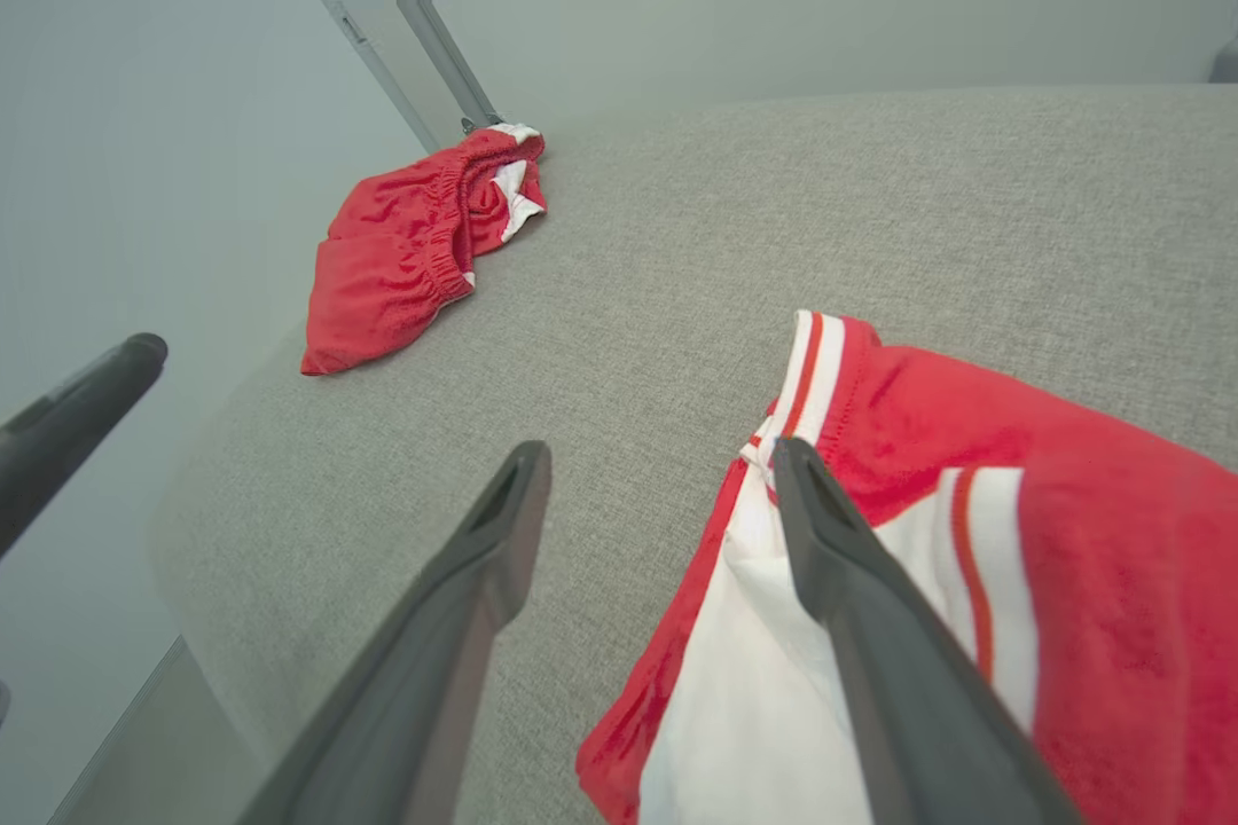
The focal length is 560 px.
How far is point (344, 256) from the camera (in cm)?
35.7
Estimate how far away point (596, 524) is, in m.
0.214
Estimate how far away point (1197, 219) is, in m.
0.191
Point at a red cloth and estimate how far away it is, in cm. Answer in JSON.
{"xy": [435, 213], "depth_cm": 37.7}
